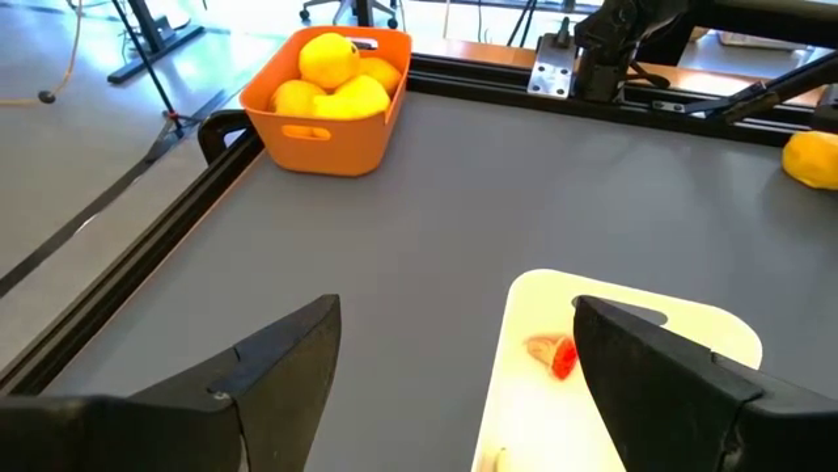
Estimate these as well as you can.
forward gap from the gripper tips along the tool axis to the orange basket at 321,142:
32.5 cm.
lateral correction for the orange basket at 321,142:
Left 11.1 cm.
